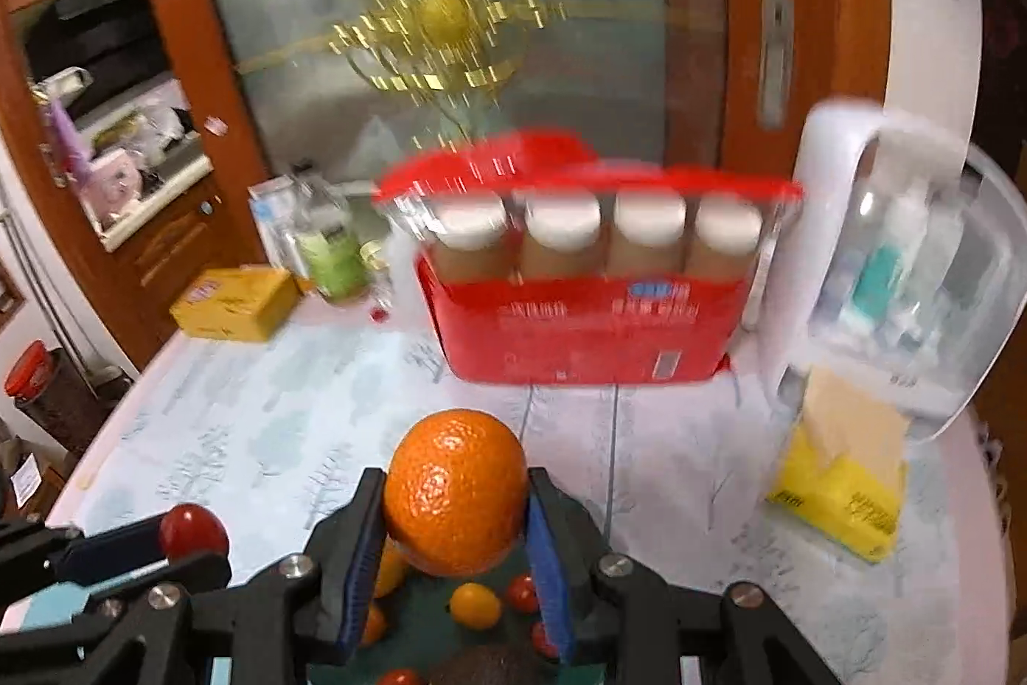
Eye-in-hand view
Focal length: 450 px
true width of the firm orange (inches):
1.4
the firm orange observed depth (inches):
4.1
